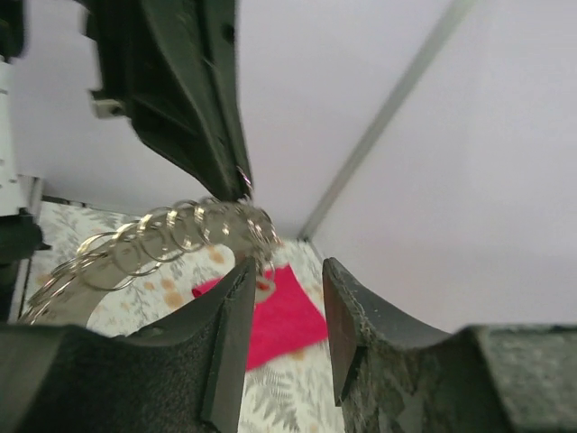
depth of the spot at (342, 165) About 41.1 in.
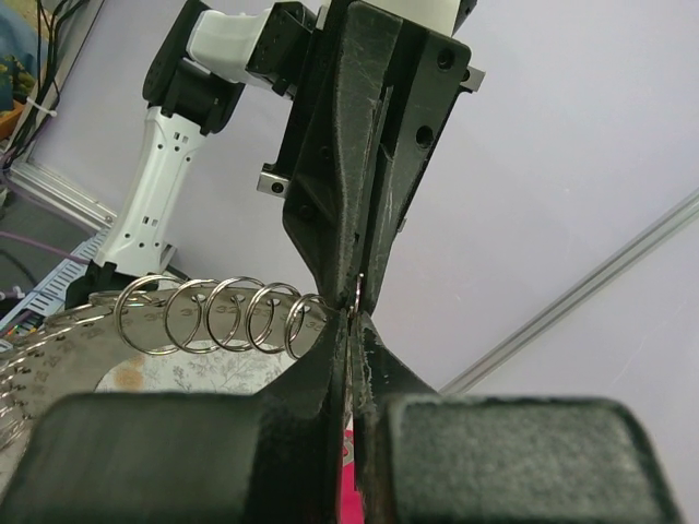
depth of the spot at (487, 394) About 39.2 in.
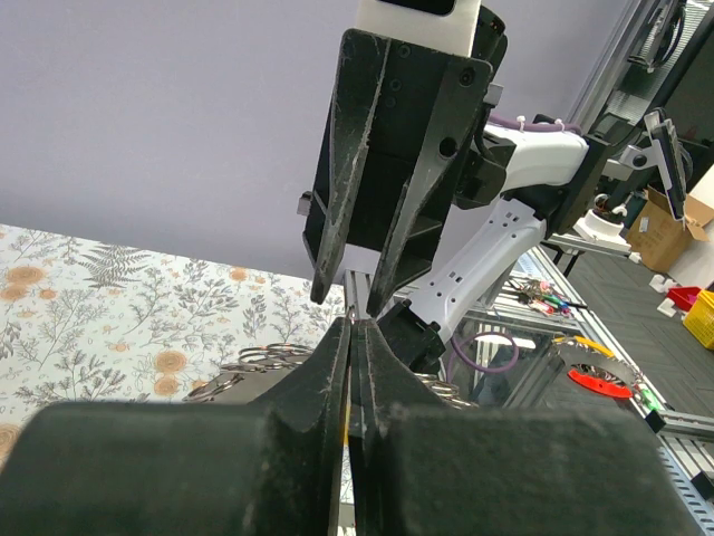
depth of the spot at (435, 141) About 7.5 in.
